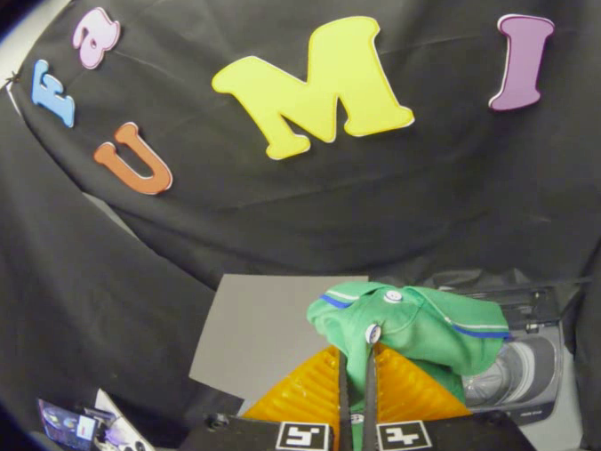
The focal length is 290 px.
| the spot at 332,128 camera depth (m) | 0.59 |
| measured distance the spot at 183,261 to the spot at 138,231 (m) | 0.28 |
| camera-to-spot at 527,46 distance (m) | 0.30 |
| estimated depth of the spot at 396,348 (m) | 0.13 |
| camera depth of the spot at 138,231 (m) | 1.13 |
